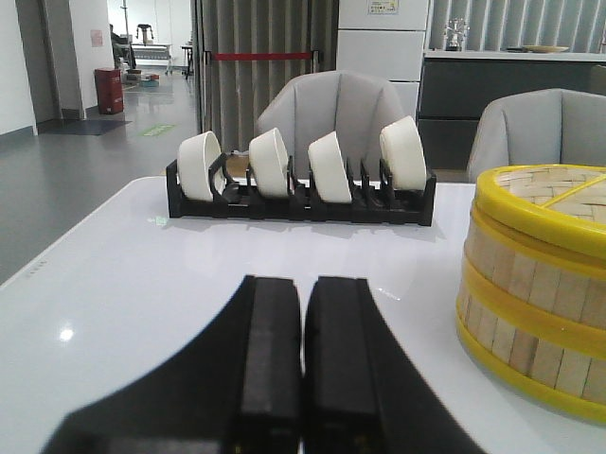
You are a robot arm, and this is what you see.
- Distance from the spot at column 157, row 253 to the spot at column 321, row 125?
A) 11.0cm
B) 23.2cm
C) 102.2cm
D) 48.7cm
- C
- What is the depth value of the spot at column 365, row 80?
A) 211.2cm
B) 150.2cm
- B
- Checking: how far is the spot at column 263, row 323 from my camera right now?
A) 17.6cm
B) 9.5cm
- B
